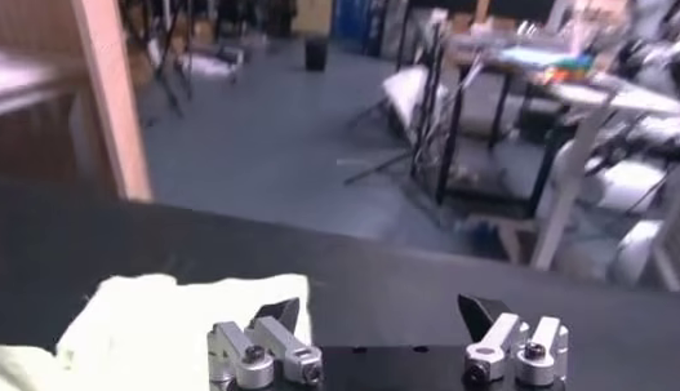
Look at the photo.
### Which is nearest the camera out of point (363, 84) and point (546, 196)? Tell me briefly.
I'd say point (546, 196).

### In terms of depth, which comes first from the camera: point (161, 58) or point (377, 94)? Tell me briefly.
Pretty sure it's point (161, 58).

### How far away does point (551, 185) sit from the point where this was shot? Tell me briefly.
2.49 metres or so.

### Taking depth into account, what's the distance between point (377, 94) and point (161, 58)? Tell me briefly.
1.99 metres or so.

### Tell me if point (96, 21) is nearer to the camera than 0.39 metres.
no

